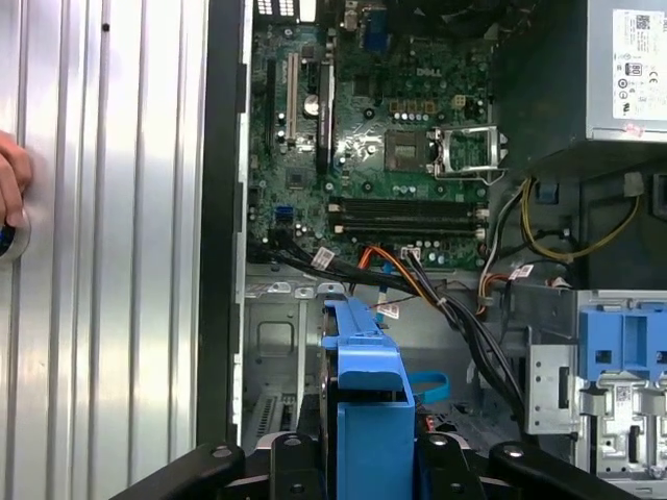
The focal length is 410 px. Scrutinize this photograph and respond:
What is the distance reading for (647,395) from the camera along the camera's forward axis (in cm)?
27.8

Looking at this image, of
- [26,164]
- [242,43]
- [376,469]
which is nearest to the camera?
[376,469]

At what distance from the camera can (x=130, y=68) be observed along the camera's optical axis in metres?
0.425

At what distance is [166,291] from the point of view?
421 millimetres

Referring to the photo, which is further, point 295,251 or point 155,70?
point 155,70

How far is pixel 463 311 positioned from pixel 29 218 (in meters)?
0.434

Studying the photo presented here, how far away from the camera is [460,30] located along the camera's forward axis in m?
0.366

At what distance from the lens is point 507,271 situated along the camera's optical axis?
431 millimetres

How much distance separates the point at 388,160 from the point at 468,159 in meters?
0.084

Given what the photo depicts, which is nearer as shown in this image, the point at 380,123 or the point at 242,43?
the point at 242,43

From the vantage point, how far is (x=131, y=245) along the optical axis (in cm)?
42.0

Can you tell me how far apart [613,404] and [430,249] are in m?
0.199

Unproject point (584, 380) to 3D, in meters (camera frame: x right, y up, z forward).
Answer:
(0.172, -0.085, 0.279)

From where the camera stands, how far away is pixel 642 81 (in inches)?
11.33

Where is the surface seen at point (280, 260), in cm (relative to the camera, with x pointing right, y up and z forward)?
(-4.4, -0.4, 36.0)

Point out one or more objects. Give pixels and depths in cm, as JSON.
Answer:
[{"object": "cage", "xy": [549, 388], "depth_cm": 27.7}]

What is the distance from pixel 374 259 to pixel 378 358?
0.275 metres

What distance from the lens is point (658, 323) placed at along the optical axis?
273mm
